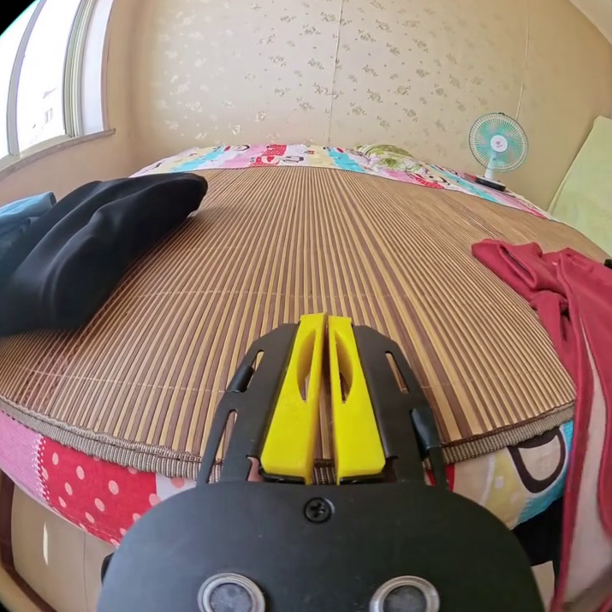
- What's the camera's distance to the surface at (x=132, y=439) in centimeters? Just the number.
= 10.5
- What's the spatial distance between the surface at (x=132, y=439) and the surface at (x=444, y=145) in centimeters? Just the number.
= 192.7
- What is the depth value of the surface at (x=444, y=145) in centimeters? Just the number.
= 125.3
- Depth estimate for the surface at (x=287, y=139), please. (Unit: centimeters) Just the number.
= 133.4
